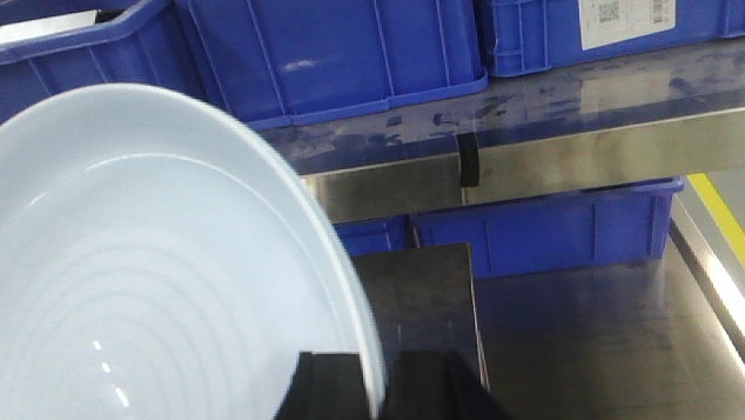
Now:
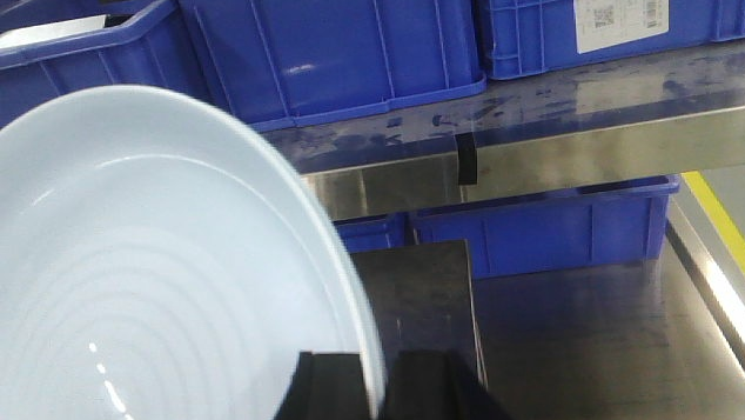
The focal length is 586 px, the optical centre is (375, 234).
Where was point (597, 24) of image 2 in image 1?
[602, 19]
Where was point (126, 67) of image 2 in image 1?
[118, 65]
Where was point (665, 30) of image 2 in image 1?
[672, 25]
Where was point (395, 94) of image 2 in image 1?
[395, 92]
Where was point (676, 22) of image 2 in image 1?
[683, 18]
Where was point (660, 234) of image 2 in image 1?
[664, 234]
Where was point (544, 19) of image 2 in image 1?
[548, 15]
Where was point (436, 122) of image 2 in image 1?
[437, 122]
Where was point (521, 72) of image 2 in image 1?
[523, 69]
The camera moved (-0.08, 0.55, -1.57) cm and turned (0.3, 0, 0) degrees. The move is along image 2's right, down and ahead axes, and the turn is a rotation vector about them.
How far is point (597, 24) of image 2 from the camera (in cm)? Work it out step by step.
In image 1: (602, 19)
Lens distortion: small
With the camera's turn undone = (602, 19) rotated by (-0.3, 0, 0) degrees = (602, 22)
Disparity in x = 602 − 597 = 5 px, too small to triangulate
Depth ≈ 63.5 cm
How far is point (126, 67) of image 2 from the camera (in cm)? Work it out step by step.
In image 1: (118, 65)
Lens distortion: small
With the camera's turn undone = (118, 65) rotated by (-0.3, 0, 0) degrees = (118, 68)
Disparity in x = 118 − 126 = -8 px, too small to triangulate
Depth ≈ 58.3 cm
